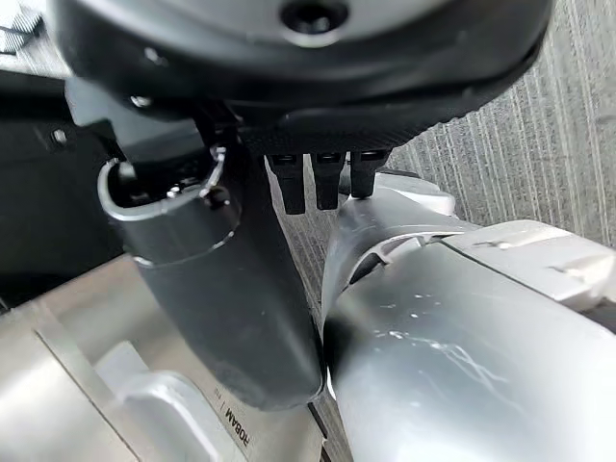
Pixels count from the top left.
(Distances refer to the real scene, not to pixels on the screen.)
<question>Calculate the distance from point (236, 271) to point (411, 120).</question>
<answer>about 5.1 centimetres</answer>
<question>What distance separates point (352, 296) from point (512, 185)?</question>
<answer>about 58.1 centimetres</answer>
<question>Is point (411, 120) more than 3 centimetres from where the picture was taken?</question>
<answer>yep</answer>
